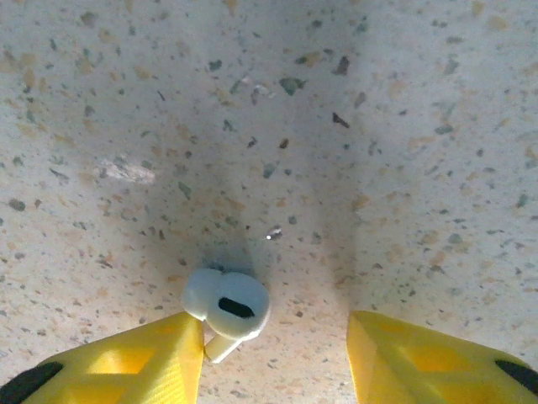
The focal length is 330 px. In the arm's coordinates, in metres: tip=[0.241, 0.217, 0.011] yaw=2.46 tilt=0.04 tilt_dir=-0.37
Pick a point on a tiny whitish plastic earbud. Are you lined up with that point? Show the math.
Tiny whitish plastic earbud: at (227, 305)
Spot straight below the gripper: (275, 323)
Error right in the picture ≈ -0.011 m
Error up in the picture ≈ 0.015 m
Picture right, in the arm's axes = (cos(yaw), sin(yaw)) = (cos(2.46), sin(2.46)) = (-0.777, 0.630)
Picture up, in the arm's axes = (-sin(yaw), cos(yaw)) = (-0.630, -0.777)
Move = error right × picture right + error up × picture up = -0.011 × (-0.777, 0.630) + 0.015 × (-0.630, -0.777) = (-0.001, -0.019) m
New position = tip + move = (0.241, 0.217) + (-0.001, -0.019) = (0.240, 0.198) m
Length of the move = √((-0.001)² + (-0.019)²) = 0.019 m
Lined up (within 0.02 m)? 0.019 < 0.02, so yes
